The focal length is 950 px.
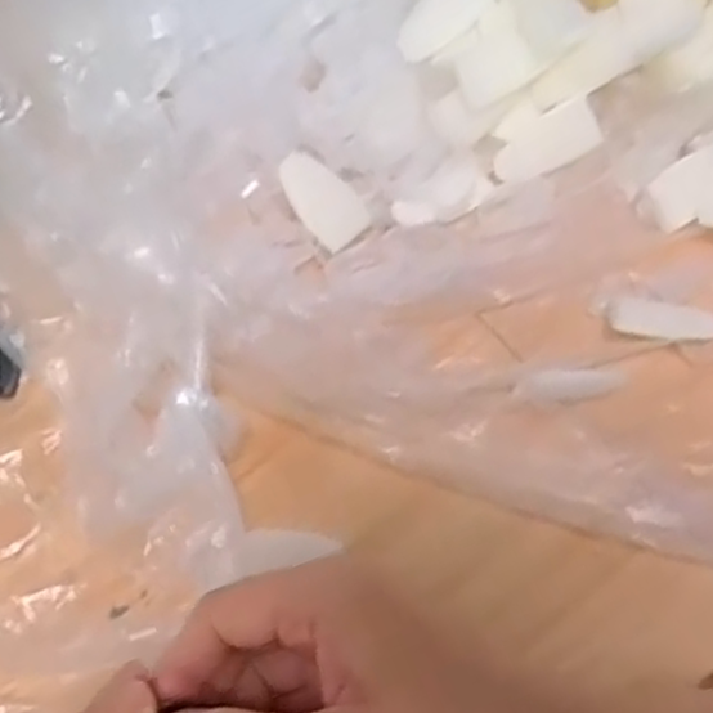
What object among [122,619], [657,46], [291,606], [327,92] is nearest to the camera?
[291,606]

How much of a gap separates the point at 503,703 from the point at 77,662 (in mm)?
198

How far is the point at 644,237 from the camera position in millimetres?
433

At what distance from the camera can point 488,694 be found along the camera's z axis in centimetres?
23.2

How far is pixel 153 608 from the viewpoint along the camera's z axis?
36.9 centimetres

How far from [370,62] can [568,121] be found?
0.305 ft

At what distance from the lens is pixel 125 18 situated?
44.7 cm

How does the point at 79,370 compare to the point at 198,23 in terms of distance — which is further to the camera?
the point at 198,23

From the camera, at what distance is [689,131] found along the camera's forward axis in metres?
0.433

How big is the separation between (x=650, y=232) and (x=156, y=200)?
21.2 cm

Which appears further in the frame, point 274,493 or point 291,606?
point 274,493

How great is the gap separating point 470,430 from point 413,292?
0.214 feet

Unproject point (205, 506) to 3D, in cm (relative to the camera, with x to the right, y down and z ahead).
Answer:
(-5.7, 5.8, 35.4)

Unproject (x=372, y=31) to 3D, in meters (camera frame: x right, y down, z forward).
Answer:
(0.006, -0.140, 0.452)

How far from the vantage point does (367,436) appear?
391 mm

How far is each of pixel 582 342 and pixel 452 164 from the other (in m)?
0.095

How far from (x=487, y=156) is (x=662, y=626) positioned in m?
0.212

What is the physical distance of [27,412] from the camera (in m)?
0.411

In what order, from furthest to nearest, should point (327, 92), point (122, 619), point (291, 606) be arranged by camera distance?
1. point (327, 92)
2. point (122, 619)
3. point (291, 606)

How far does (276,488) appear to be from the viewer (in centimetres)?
39.6

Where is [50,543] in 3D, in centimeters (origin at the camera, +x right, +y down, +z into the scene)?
(-12.5, 7.7, 37.7)

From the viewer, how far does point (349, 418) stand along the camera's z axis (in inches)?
15.69

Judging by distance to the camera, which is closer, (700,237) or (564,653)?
(564,653)
